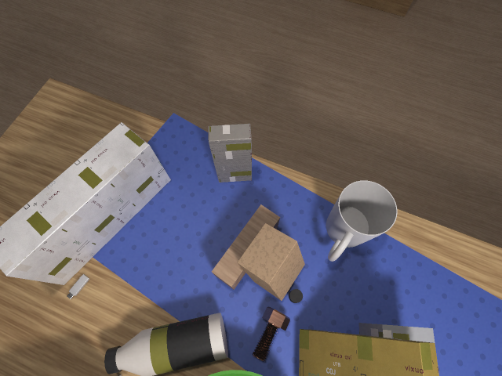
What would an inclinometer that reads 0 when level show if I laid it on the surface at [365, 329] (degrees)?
90

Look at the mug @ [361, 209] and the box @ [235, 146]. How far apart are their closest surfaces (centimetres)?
13

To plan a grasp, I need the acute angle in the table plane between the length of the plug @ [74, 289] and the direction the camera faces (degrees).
35

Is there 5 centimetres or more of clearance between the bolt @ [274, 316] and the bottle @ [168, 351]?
No.

